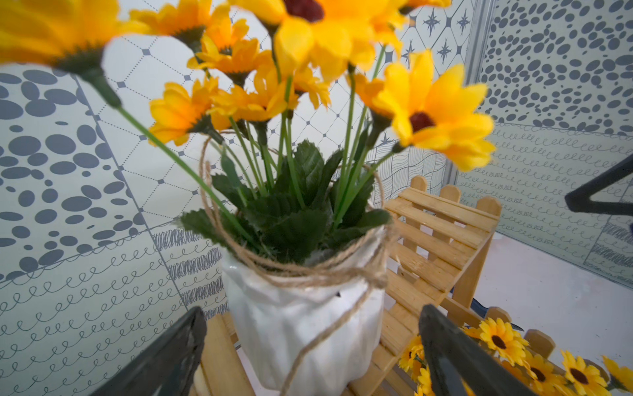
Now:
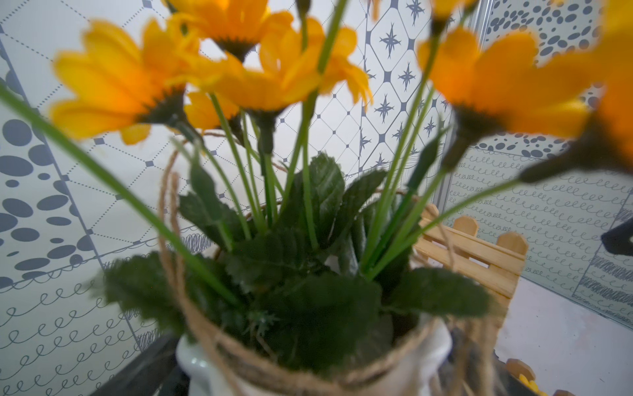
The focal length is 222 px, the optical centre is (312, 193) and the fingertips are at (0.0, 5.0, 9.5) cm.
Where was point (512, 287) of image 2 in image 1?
[480, 240]
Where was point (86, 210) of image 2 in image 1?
[138, 193]
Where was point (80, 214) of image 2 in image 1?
[134, 196]
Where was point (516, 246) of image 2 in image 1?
[490, 208]
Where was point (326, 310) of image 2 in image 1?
[304, 237]
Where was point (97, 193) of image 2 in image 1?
[145, 179]
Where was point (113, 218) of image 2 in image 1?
[157, 199]
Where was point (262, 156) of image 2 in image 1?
[261, 146]
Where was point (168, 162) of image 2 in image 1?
[201, 155]
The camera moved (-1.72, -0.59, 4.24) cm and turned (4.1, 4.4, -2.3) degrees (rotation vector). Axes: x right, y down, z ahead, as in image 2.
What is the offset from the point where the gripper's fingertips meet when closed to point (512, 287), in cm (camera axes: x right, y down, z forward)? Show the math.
In image 1: (480, 240)
Lens distortion: small
Without the rotation = (480, 240) rotated by (-4.1, -4.4, 2.3) degrees = (455, 260)
Disparity in x = 455 − 512 = -57 px
Pixels from centre = 455 − 312 = 143 px
Depth = (focal length × move right − pixels from centre × move ahead) ÷ disparity = (222 × (-1.72) − 143 × 4.24) ÷ (-57) = (-381.84 − 606.32) ÷ (-57) = -988.16 ÷ (-57) = 17.3 cm
Right of the camera ≈ 15.7 cm
Down from the camera ≈ 6.9 cm
From the fingertips = (right, down, depth) − fingertips = (15.7, 6.9, 17.3) − (0.0, 5.0, 9.5) = (15.7, 1.9, 7.8) cm
Between the fingers? no
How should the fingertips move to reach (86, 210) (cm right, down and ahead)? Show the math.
In image 1: (138, 193)
Lens distortion: small
Without the rotation = (138, 193) rotated by (-4.1, -4.4, 2.3) degrees = (108, 202)
Disparity in x = 108 − 86 = 22 px
Pixels from centre = 108 − 312 = -204 px
Depth = (focal length × move right − pixels from centre × move ahead) ÷ disparity = (222 × (-1.72) − (-204) × 4.24) ÷ 22 = (-381.84 − (-864.96)) ÷ 22 = 483.12 ÷ 22 = 22.0 cm
Right of the camera = (x − centre x) × depth ÷ focal length = (86 − 312) × 22.0 ÷ 222 = -22.4 cm
Down from the camera = (y − centre y) × depth ÷ focal length = (210 − 193) × 22.0 ÷ 222 = 1.7 cm
From the fingertips = (right, down, depth) − fingertips = (-22.4, 1.7, 22.0) − (0.0, 5.0, 9.5) = (-22.4, -3.3, 12.5) cm
Between the fingers? no
